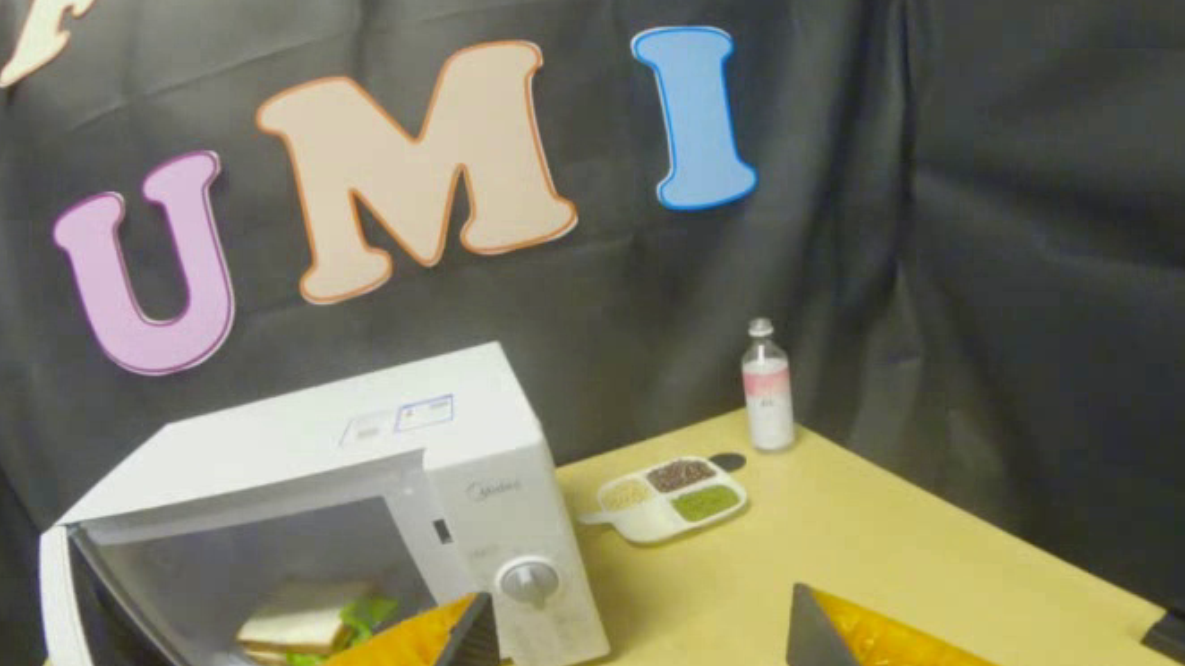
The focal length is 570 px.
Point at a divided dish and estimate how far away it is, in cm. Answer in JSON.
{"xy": [668, 496], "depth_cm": 68.2}
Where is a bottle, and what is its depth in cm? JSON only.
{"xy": [765, 385], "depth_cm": 71.2}
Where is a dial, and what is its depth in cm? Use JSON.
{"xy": [528, 580], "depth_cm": 37.0}
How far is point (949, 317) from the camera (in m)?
0.877
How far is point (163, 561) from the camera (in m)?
0.395
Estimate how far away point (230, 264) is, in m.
0.587
